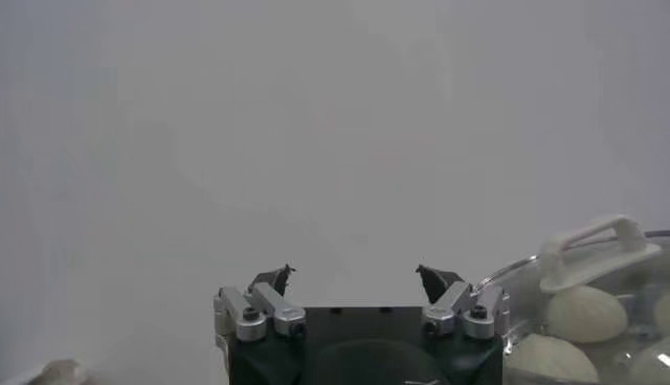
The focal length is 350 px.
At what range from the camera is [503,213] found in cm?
62.4

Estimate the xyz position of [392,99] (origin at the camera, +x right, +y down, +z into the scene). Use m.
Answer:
(0.101, -0.171, 0.627)

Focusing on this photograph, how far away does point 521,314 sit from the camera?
42.7 cm

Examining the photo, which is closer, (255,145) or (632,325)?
(632,325)

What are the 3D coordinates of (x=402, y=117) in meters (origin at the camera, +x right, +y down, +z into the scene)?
(0.120, -0.139, 0.627)

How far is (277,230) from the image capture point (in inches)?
25.21

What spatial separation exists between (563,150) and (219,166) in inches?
24.42

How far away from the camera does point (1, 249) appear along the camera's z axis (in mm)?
632

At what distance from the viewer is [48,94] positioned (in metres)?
0.638

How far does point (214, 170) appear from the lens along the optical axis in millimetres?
640

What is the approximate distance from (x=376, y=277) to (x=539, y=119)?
406 mm

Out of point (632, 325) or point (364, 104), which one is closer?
point (632, 325)

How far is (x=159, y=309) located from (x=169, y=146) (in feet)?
1.001

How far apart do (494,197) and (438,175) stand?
0.110 meters

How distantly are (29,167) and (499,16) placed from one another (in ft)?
2.941

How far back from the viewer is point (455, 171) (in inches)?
24.66

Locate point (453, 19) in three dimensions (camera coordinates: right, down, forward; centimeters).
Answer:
(20.6, -30.8, 60.3)

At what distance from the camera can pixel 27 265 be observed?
25.15 inches

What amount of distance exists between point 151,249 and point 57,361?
22.9cm

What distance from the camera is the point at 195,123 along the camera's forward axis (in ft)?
2.099
